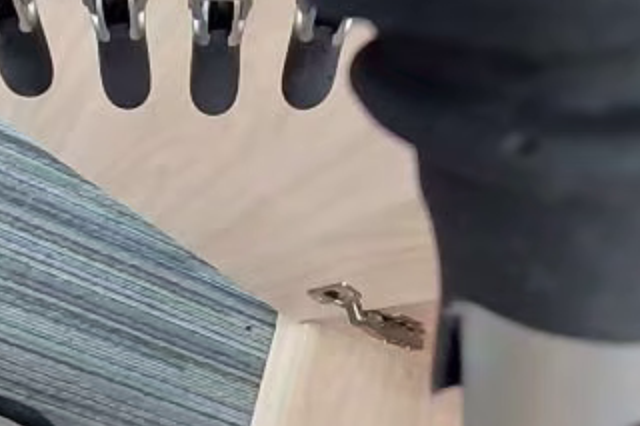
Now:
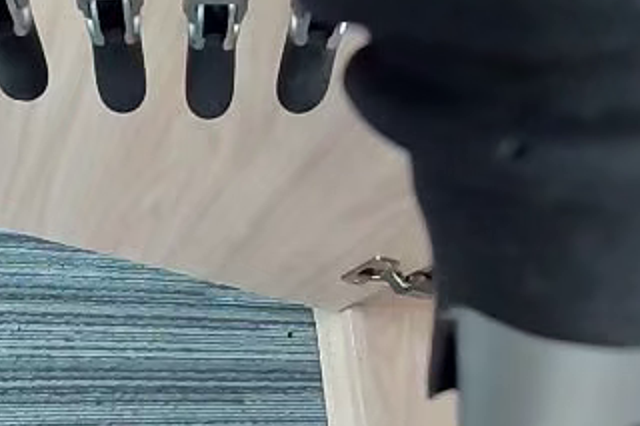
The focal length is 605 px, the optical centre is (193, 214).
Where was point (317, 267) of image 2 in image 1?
[289, 273]
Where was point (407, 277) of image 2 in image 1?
[364, 311]
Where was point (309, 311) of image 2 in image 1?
[273, 312]
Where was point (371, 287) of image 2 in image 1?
[331, 309]
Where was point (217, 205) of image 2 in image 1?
[217, 185]
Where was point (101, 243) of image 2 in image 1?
[107, 181]
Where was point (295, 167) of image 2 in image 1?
[292, 175]
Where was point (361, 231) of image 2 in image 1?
[336, 255]
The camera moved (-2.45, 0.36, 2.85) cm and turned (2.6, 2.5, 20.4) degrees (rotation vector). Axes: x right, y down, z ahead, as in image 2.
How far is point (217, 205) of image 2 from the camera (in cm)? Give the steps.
Match in image 1: (217, 185)
Lens distortion: small
Without the rotation = (217, 185) rotated by (-2.6, -2.5, -20.4) degrees = (184, 210)
Parallax in x = 184 - 217 = -33 px
Pixels from centre = 184 - 193 = -9 px
Depth = (focal length × move right - pixels from centre × move ahead) / parallax = (605 × (-2.45) - (-9) × 2.85) / (-33) = (-1482.25 - (-25.65)) / (-33) = -1456.6 / (-33) = 44.1 cm
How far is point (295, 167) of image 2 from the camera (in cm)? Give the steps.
Match in image 1: (292, 175)
Lens distortion: small
Without the rotation = (292, 175) rotated by (-2.6, -2.5, -20.4) degrees = (251, 175)
Parallax in x = 251 - 295 = -44 px
Pixels from centre = 251 - 193 = 58 px
Depth = (focal length × move right - pixels from centre × move ahead) / parallax = (605 × (-2.45) - 58 × 2.85) / (-44) = (-1482.25 - 165.3) / (-44) = -1647.55 / (-44) = 37.4 cm
